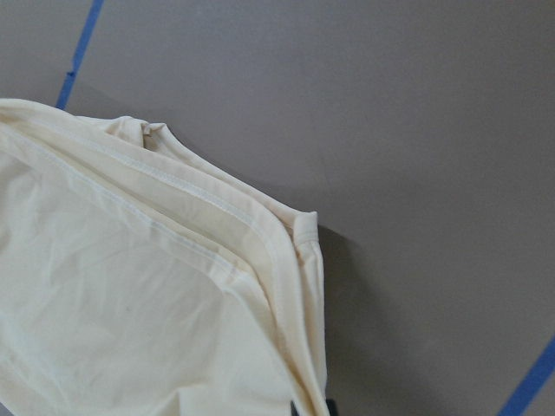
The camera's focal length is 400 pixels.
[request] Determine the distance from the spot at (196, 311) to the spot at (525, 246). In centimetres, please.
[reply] 20.7 centimetres
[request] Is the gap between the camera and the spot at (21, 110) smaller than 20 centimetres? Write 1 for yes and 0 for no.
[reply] 0
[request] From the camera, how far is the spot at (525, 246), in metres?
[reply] 0.224 metres
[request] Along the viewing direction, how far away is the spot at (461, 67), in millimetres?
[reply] 236 millimetres
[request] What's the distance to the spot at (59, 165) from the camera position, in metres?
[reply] 0.307 metres
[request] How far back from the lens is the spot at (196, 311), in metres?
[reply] 0.274 metres
